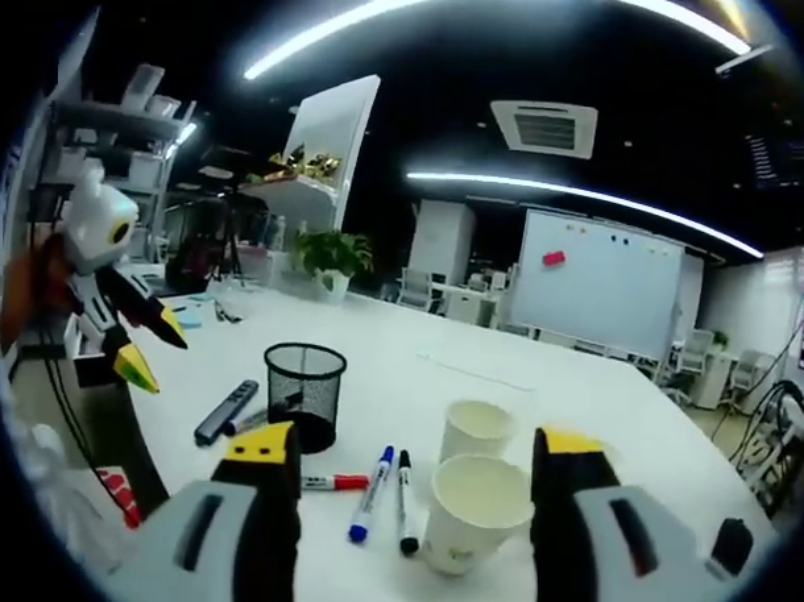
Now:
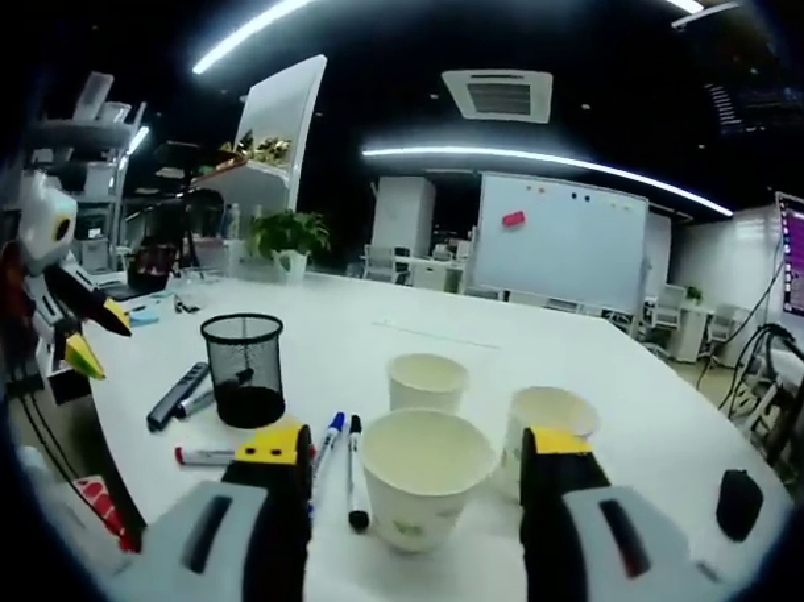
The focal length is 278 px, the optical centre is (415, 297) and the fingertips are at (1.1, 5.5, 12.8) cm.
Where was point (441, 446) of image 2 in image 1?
[491, 487]
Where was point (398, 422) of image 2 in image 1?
[460, 466]
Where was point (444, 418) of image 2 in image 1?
[498, 464]
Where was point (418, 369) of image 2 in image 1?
[472, 415]
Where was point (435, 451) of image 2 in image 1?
[485, 491]
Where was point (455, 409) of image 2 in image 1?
[500, 453]
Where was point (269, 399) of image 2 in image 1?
[320, 428]
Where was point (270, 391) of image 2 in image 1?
[322, 420]
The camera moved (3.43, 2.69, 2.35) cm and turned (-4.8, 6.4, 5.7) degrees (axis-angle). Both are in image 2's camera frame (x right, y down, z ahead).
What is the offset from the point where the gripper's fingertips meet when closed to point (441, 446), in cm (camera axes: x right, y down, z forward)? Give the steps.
Same point in image 1: (491, 487)
Lens distortion: too large to triangulate
Depth ~ 16.2 cm
Right of the camera ~ 1.7 cm
Down from the camera ~ 9.7 cm
Offset = (right, down, depth) - fingertips = (1.7, 9.7, 16.2) - (1.1, 5.5, 12.8) = (0.6, 4.2, 3.4) cm
Would the fingertips close on that exact spot? no
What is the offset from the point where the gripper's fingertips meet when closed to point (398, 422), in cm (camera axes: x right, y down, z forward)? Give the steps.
Same point in image 1: (460, 466)
Lens distortion: too large to triangulate
Depth ~ 16.1 cm
Right of the camera ~ -1.0 cm
Down from the camera ~ 7.8 cm
Offset = (right, down, depth) - fingertips = (-1.0, 7.8, 16.1) - (1.1, 5.5, 12.8) = (-2.1, 2.3, 3.3) cm
Would the fingertips close on that exact spot? no
